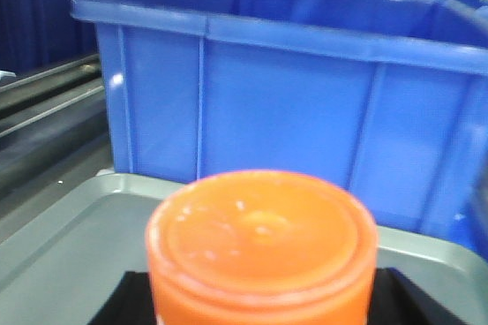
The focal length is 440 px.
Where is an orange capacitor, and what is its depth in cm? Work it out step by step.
Position in the image: (263, 265)
Endpoints: (151, 288), (372, 288)
Size in the image = 372 - 151 = 221 px
Actual size: about 4.1 cm
Depth = focal length * actual size / size in the image = 440 * 4.1 / 221 = 8.2 cm
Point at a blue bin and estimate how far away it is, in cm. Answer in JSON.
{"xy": [308, 98], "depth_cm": 34.7}
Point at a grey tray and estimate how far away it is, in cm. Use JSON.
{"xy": [53, 248], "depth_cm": 33.3}
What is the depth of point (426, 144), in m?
0.346
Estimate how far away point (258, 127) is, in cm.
36.9
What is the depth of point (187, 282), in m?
0.073
